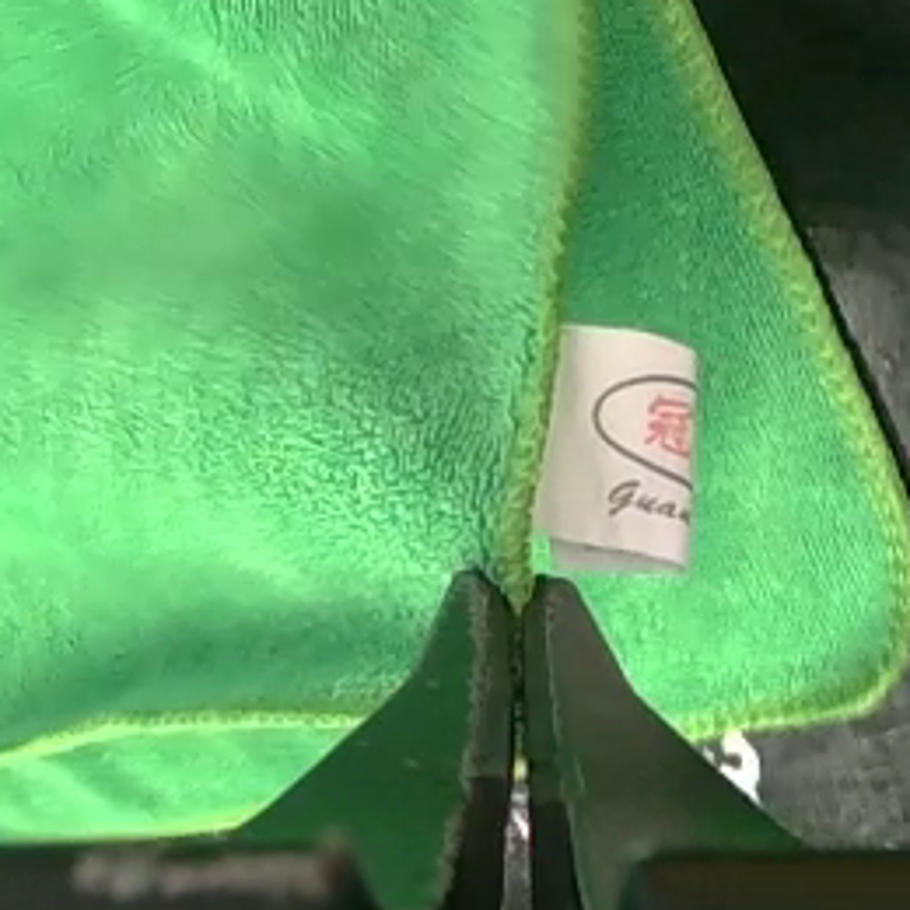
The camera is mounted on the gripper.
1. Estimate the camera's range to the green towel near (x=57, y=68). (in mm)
It's about 224 mm away.
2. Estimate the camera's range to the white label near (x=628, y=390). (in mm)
It's about 174 mm away.
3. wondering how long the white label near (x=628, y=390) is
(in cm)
3.0 cm or so.
